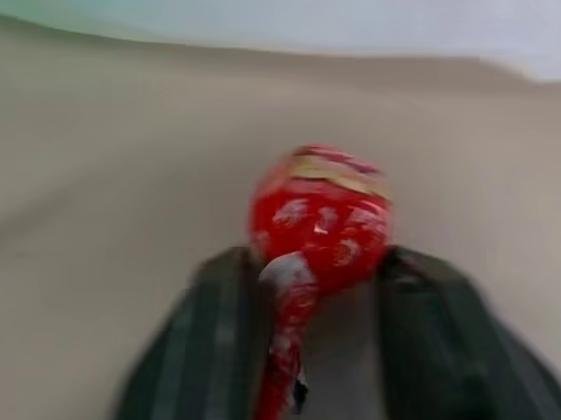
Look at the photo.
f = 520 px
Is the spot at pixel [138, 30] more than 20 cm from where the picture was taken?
no

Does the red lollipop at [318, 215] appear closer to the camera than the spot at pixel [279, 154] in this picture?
yes

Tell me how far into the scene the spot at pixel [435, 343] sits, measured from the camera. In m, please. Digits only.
0.068

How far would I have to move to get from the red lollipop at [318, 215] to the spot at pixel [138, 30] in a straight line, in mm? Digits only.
64

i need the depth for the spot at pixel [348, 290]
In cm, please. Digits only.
9.8

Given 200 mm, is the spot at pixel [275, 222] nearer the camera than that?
yes

